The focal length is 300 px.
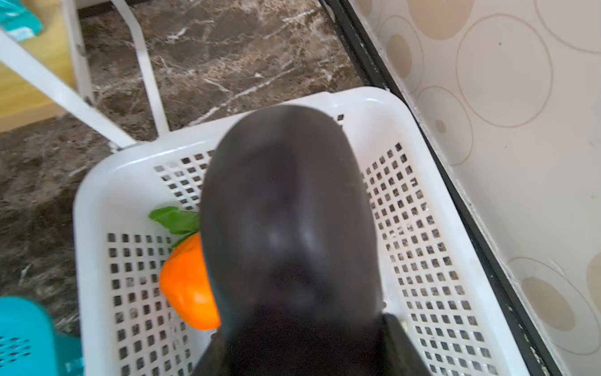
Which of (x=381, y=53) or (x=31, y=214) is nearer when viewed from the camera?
(x=31, y=214)

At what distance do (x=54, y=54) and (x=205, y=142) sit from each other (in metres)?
0.101

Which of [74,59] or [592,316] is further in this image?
[592,316]

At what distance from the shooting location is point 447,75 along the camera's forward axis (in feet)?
1.126

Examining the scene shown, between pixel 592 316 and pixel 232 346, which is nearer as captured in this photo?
pixel 232 346

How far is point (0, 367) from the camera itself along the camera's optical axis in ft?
0.893

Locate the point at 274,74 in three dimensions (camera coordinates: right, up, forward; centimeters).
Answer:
(-3.3, 13.4, 37.0)

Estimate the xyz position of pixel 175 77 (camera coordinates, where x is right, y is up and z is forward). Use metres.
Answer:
(-0.152, 0.127, 0.362)

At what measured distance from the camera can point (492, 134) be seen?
31.9cm

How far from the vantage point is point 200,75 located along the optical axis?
36.5 centimetres

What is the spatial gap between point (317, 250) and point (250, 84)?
1.085 ft

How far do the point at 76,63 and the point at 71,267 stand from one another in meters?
0.210

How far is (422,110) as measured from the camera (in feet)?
1.350

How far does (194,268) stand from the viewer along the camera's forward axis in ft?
0.787

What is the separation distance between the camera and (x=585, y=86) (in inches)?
8.62

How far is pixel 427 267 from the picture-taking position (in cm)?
26.5

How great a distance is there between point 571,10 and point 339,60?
23.3 cm

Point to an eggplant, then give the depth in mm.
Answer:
[291,243], 68 mm
